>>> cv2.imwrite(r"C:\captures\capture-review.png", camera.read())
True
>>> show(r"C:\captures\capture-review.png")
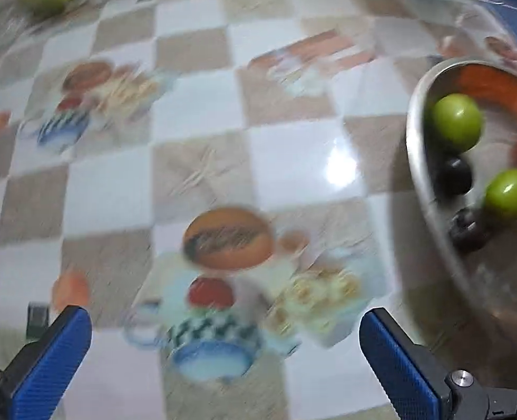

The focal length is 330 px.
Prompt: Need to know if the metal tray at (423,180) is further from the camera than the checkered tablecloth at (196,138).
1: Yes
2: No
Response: 2

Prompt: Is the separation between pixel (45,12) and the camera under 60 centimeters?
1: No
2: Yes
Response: 2

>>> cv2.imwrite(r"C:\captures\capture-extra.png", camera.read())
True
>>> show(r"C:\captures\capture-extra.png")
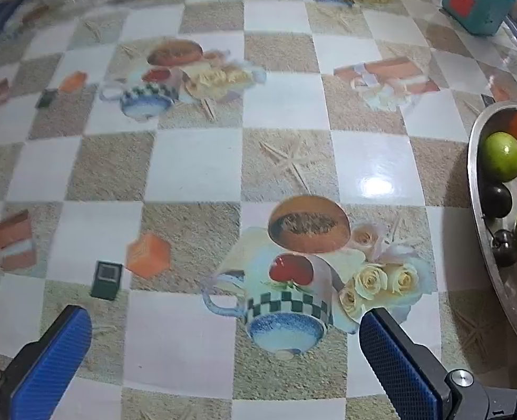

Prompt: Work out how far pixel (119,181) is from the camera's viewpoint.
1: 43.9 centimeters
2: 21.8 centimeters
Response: 2

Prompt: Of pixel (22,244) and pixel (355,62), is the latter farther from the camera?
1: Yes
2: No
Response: 1

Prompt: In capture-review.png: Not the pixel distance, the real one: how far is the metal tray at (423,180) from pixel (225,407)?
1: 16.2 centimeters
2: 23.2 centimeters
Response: 1

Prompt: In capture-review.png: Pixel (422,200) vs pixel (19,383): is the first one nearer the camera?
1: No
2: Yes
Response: 1

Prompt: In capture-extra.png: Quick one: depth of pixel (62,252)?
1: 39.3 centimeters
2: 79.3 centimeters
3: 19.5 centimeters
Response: 3

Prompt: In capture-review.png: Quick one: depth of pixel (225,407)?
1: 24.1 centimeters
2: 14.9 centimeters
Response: 2

